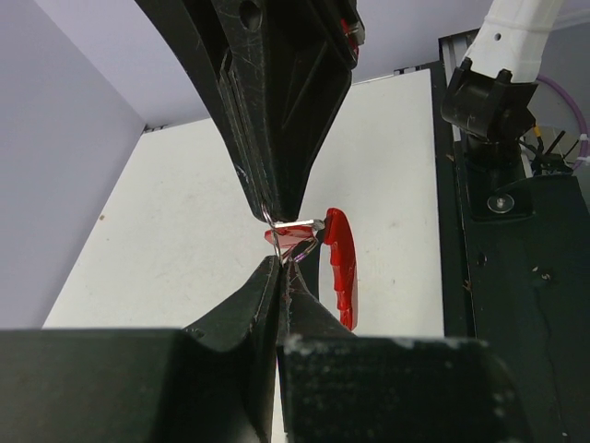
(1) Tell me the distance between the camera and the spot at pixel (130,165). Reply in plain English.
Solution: The z-distance from the camera to the spot at pixel (130,165) is 0.864 m.
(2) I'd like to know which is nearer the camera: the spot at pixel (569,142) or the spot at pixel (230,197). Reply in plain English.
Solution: Looking at the spot at pixel (569,142) and the spot at pixel (230,197), what sits nearer the lens is the spot at pixel (569,142).
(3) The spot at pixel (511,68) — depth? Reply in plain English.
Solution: The estimated depth of the spot at pixel (511,68) from the camera is 0.363 m.
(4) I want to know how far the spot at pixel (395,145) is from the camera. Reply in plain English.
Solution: From the viewpoint of this photo, the spot at pixel (395,145) is 0.584 m away.
